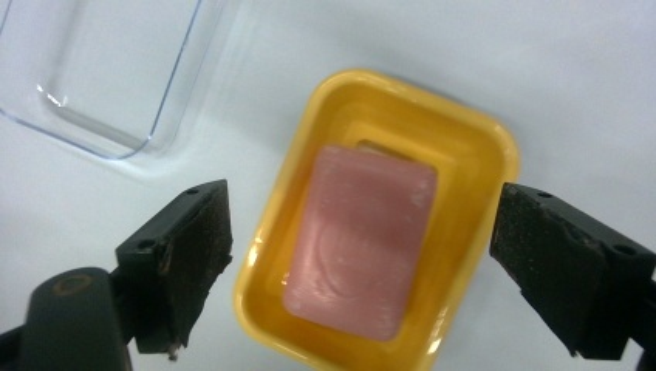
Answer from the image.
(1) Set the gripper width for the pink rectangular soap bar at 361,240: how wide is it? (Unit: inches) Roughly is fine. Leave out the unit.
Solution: 2
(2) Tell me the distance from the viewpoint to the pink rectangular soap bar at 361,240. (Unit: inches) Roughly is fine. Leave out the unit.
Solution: 5
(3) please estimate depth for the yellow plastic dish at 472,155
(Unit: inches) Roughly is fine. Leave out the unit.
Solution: 6
